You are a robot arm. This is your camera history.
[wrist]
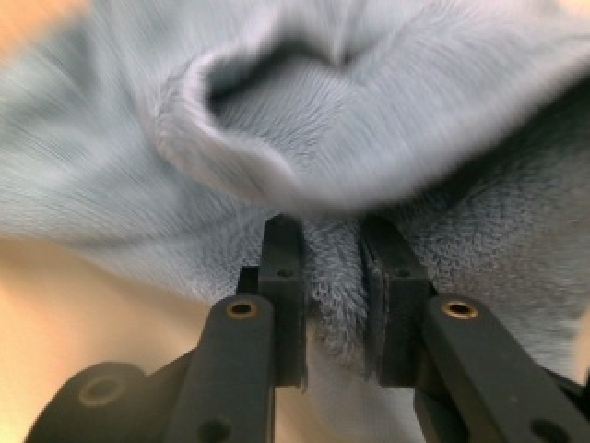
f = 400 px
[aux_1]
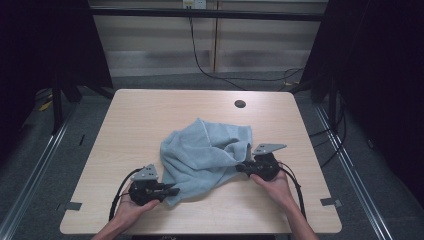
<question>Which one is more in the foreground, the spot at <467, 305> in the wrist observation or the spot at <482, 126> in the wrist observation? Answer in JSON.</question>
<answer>{"value": "spot at <467, 305> in the wrist observation"}</answer>
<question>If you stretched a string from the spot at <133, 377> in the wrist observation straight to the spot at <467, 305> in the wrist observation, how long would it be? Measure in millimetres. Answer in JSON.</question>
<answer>{"value_mm": 56}</answer>
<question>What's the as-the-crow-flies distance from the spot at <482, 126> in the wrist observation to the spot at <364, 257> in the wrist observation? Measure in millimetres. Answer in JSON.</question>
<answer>{"value_mm": 41}</answer>
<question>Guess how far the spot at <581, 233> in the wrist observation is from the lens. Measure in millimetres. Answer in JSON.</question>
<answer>{"value_mm": 111}</answer>
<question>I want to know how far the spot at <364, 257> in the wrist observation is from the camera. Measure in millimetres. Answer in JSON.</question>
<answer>{"value_mm": 92}</answer>
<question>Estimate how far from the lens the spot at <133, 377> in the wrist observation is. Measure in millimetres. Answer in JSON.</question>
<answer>{"value_mm": 57}</answer>
